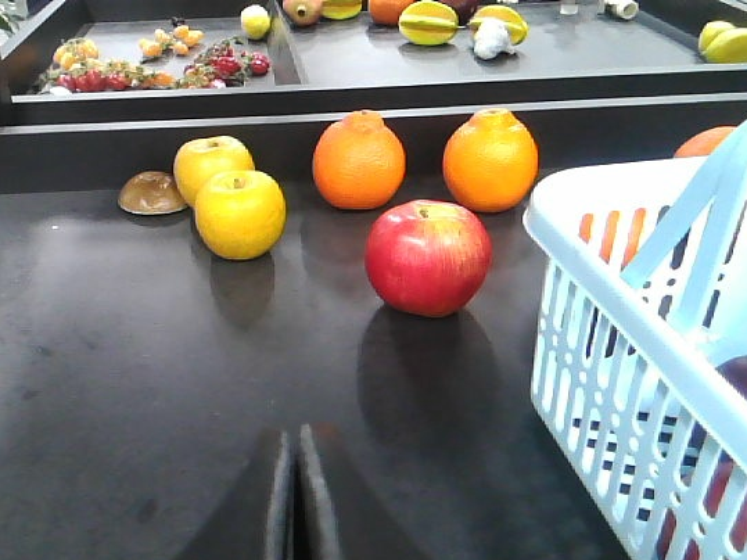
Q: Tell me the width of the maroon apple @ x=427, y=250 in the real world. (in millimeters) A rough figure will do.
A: Close to 91 mm.
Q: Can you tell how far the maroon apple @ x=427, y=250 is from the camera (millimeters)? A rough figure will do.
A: 488 mm or so.
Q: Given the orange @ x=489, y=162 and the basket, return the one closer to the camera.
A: That would be the basket.
